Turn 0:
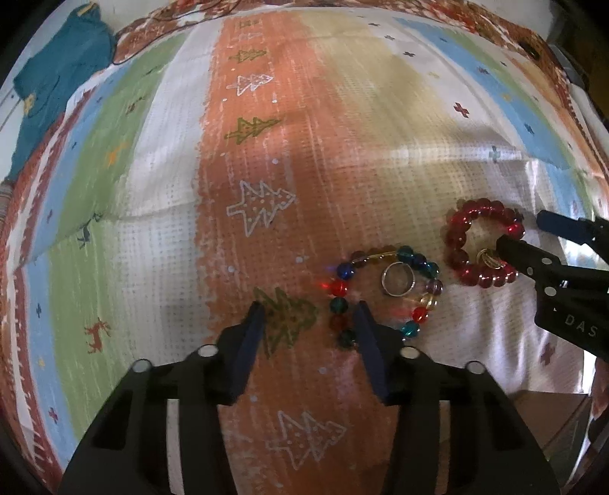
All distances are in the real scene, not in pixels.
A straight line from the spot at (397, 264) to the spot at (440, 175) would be 3 inches long.
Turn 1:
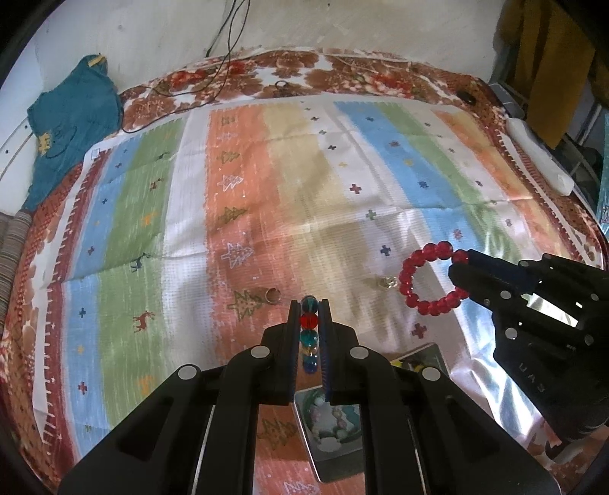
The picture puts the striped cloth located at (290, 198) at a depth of 13 inches.
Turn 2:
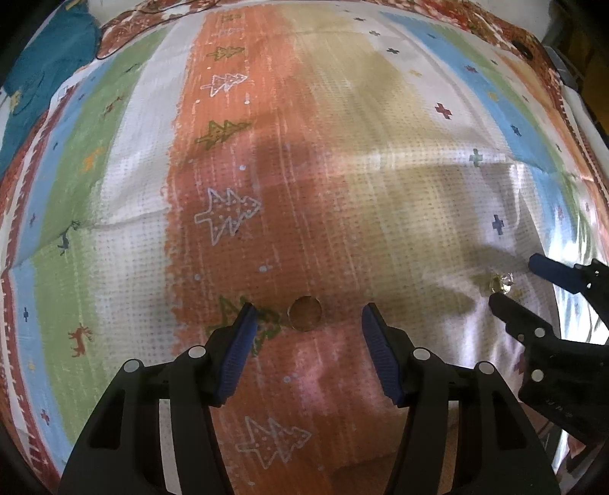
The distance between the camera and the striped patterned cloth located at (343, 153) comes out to 6 inches.
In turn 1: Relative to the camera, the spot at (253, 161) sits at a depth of 15 inches.
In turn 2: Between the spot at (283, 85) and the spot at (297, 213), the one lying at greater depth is the spot at (283, 85).
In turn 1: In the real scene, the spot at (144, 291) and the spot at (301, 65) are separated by 30 inches, point to point.
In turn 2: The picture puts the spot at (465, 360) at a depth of 5 inches.
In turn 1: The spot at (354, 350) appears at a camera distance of 3 inches.
